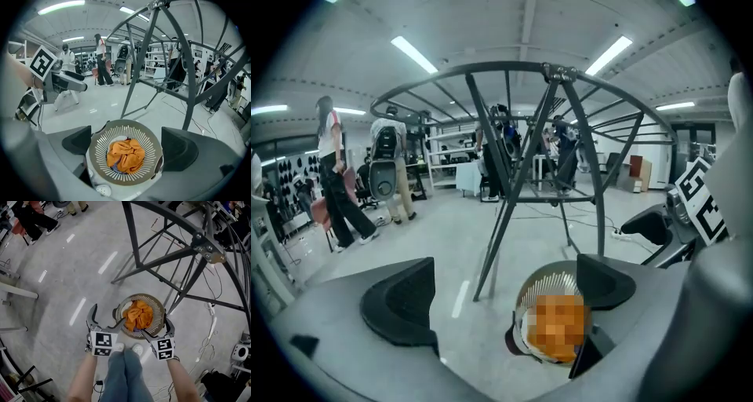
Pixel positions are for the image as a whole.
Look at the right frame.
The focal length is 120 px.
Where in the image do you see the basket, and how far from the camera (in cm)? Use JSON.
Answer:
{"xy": [548, 284], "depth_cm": 40.7}

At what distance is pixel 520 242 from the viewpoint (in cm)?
94.7

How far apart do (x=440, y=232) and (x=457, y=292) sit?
2.388 ft

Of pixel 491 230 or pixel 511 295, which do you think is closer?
pixel 511 295

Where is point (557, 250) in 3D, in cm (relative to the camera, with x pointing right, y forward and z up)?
(39.7, 81.8, -38.0)

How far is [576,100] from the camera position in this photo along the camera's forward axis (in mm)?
210

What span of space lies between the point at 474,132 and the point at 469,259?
275.9 centimetres

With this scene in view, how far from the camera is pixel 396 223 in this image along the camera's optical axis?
4.022ft

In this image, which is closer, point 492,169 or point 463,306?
point 463,306

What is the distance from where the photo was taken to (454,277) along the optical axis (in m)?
0.621

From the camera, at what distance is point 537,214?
4.744ft

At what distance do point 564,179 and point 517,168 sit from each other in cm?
165.0

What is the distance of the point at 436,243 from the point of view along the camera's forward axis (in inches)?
36.69

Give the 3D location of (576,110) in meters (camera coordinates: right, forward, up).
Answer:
(0.175, 0.224, 0.223)

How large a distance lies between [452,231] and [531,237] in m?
0.778

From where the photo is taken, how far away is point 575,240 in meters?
0.906

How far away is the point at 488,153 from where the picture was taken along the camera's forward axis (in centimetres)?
167.2
